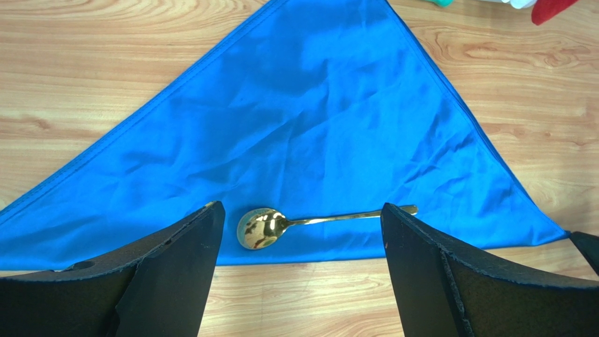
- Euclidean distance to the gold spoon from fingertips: 150 mm
